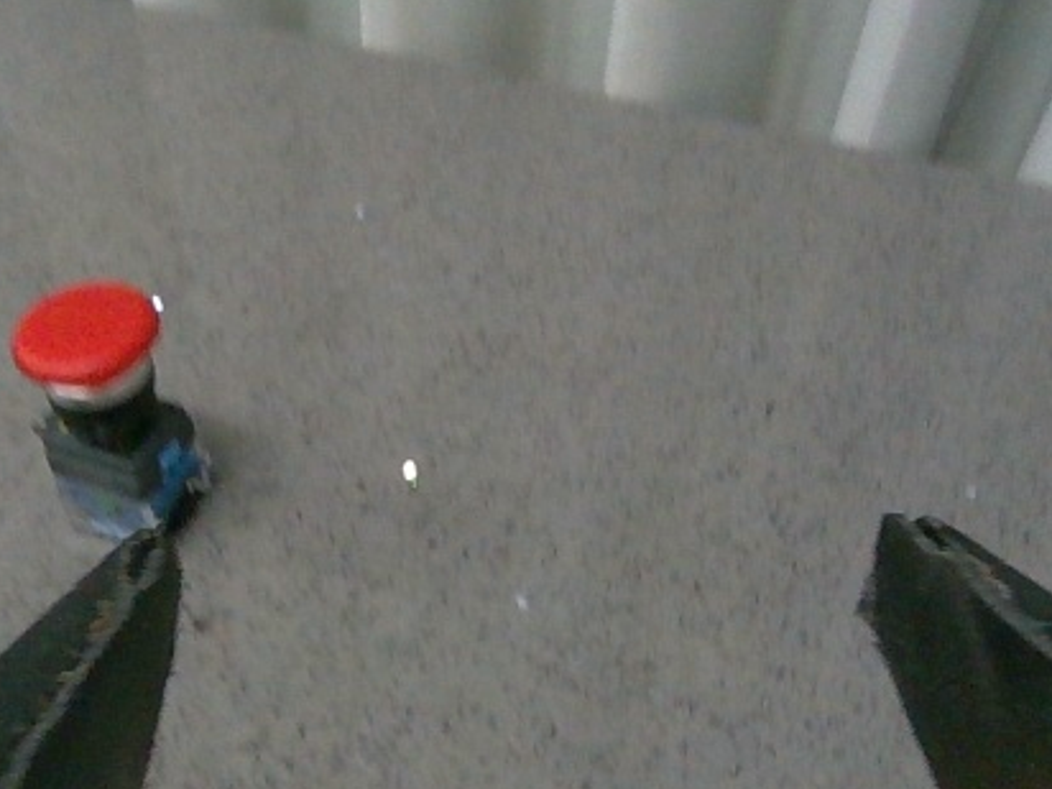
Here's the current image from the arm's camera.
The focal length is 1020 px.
[request] I'm wondering whether the red-capped button is less wide than 70 mm. Yes or no?
[reply] yes
